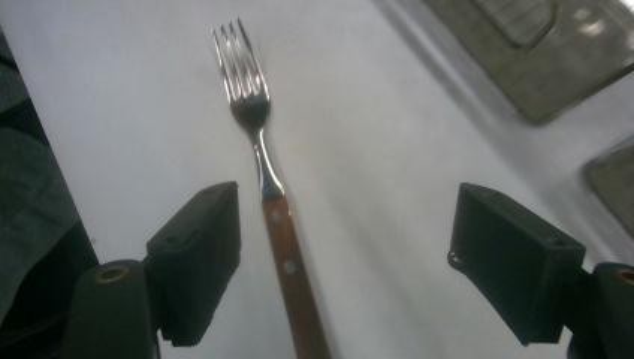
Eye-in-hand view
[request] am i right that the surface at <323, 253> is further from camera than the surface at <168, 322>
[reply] yes
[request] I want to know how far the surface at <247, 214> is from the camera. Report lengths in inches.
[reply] 7.1 in
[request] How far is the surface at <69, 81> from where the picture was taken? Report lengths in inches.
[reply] 8.2 in
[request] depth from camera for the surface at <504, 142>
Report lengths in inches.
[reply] 7.1 in
